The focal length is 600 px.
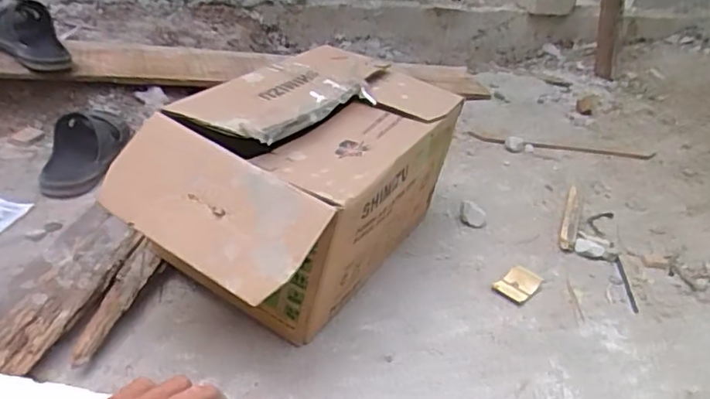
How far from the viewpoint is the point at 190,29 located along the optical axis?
1546 mm

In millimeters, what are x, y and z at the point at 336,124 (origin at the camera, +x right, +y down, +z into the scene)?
(-27, -108, 855)

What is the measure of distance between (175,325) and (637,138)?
125.9 cm

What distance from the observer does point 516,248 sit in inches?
41.01

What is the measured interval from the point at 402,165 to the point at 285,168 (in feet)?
0.545

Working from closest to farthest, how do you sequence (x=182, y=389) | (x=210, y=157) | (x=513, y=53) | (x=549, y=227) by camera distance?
(x=182, y=389), (x=210, y=157), (x=549, y=227), (x=513, y=53)

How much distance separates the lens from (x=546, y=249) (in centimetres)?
104.6

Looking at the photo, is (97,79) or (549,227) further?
(97,79)

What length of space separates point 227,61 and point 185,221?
789 millimetres

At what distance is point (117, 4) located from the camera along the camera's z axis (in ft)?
5.145

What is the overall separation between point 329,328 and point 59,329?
13.10 inches

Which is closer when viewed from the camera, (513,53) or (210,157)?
(210,157)

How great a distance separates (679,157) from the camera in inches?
57.46

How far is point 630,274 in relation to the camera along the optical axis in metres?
1.009

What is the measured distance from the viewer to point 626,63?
1.994m

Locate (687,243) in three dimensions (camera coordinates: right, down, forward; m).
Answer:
(0.617, 0.082, 1.108)

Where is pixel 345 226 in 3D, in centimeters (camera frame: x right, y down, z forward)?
(-1.1, 3.2, 69.8)

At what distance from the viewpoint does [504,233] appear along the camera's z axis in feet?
3.528

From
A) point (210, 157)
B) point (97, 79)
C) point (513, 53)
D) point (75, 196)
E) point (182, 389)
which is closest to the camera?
point (182, 389)

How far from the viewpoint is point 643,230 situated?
113.4cm

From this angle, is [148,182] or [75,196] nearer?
[148,182]

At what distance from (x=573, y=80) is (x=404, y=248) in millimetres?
1174

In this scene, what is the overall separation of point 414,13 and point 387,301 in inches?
50.45
